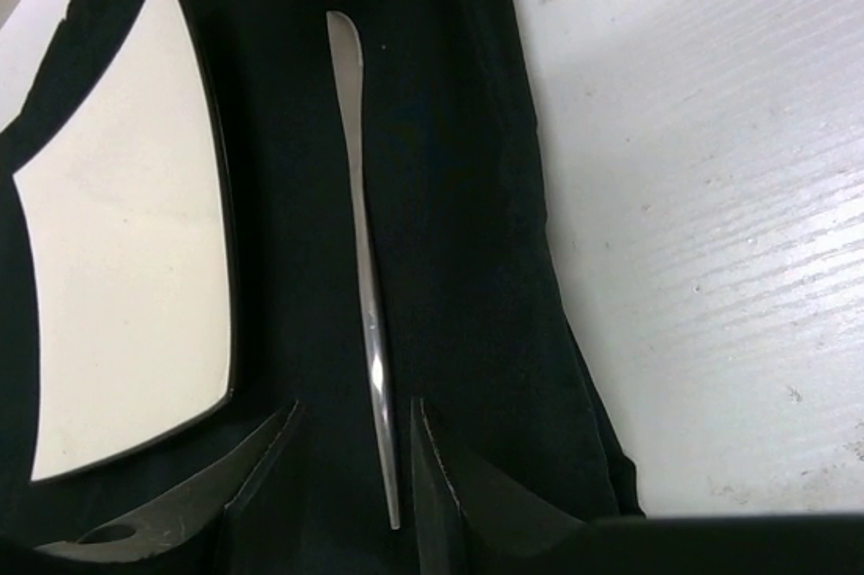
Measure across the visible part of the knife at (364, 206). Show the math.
Physical size ≈ 20.0 cm
Endpoints: (342, 15), (399, 509)
Apparent size = √((399 - 342)² + (509 - 15)²) = 497 px
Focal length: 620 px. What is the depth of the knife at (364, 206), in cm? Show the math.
Depth = focal length × physical size / apparent size = 620 × 20.0 / 497 = 24.9 cm
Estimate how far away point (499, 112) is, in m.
0.202
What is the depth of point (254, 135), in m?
0.282
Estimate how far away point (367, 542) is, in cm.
22.2
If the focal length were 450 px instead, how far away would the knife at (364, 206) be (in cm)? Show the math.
Depth = focal length × physical size / apparent size = 450 × 20.0 / 497 = 18.1 cm
